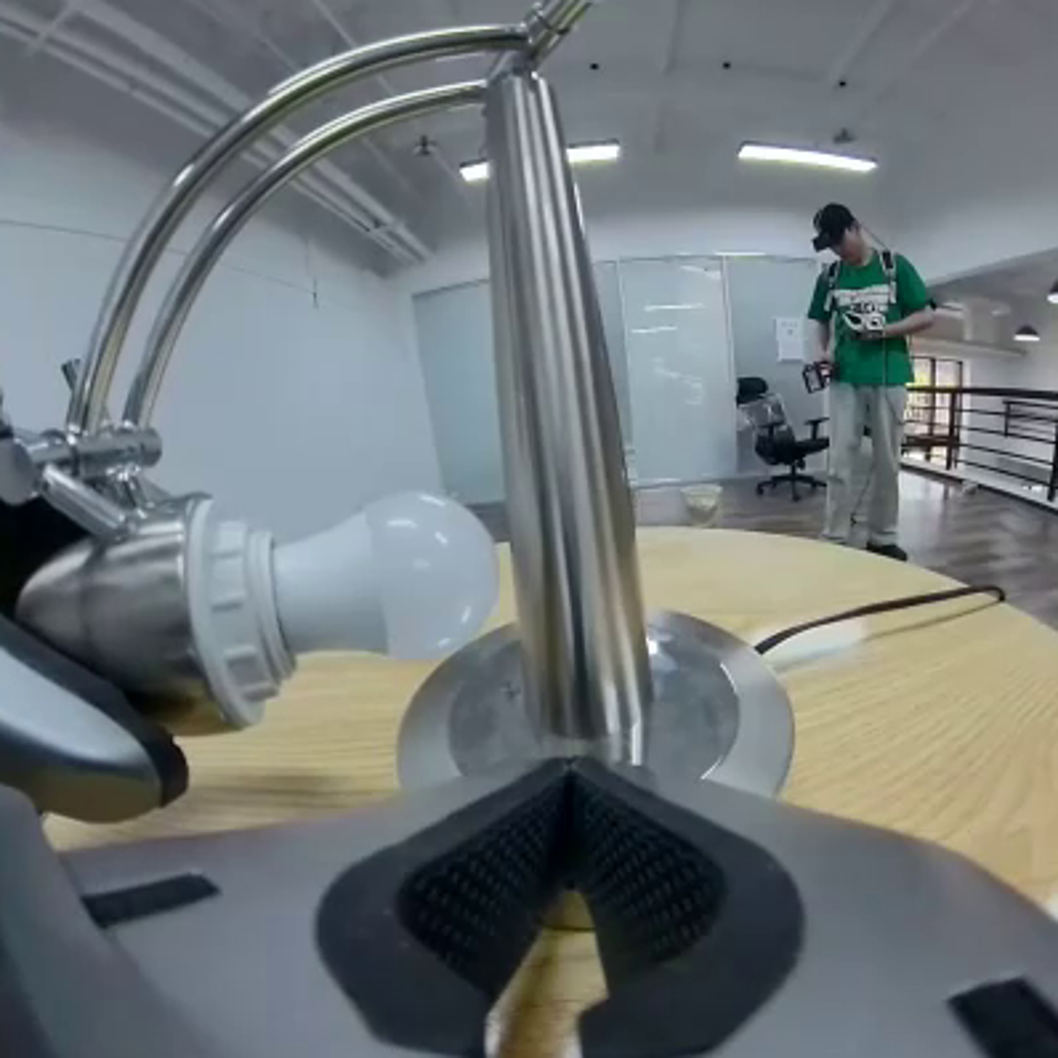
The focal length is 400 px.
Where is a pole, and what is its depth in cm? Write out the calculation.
Position in the image: (567, 482)
Edge pixels: (500, 422), (616, 410)
Size in pixels = sqrt((616 - 500)^2 + (422 - 410)^2) = 117 px
Actual size ≈ 3.4 cm
Distance from the camera = focal length * actual size / size in pixels = 400 * 3.4 / 117 = 11.6 cm
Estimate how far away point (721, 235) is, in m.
3.371
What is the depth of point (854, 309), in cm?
150.2
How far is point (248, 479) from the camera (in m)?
2.122
